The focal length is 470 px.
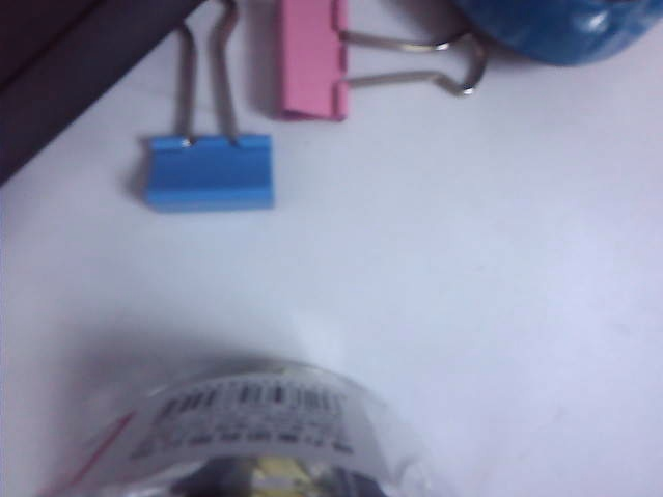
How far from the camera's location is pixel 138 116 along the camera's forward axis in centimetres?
10.3

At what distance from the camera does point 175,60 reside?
0.102 metres

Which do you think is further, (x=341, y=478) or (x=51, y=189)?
(x=51, y=189)

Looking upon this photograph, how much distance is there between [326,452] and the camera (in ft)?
0.243

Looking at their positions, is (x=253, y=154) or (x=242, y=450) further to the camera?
(x=253, y=154)

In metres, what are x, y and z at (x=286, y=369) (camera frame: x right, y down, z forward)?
(-0.010, 0.028, 0.110)

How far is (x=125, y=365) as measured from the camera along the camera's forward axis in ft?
0.352

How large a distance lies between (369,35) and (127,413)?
10.1 centimetres

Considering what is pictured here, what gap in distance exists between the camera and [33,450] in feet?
0.349

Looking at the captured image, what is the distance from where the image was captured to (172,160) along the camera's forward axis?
0.100 m

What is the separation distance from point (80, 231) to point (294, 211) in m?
0.047

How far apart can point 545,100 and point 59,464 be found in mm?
140

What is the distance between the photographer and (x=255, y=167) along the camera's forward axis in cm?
10.1

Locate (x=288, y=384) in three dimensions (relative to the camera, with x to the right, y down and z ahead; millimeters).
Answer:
(-8, 26, 90)

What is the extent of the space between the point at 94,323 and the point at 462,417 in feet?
0.292

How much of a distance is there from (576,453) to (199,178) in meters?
0.114

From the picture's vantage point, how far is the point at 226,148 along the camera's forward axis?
0.102 meters

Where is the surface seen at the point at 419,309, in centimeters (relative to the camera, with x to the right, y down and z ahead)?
(2.1, 1.5, 11.3)

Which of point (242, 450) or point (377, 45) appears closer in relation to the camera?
point (242, 450)

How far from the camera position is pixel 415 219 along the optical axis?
111 mm

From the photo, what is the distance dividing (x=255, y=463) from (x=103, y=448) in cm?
3.0
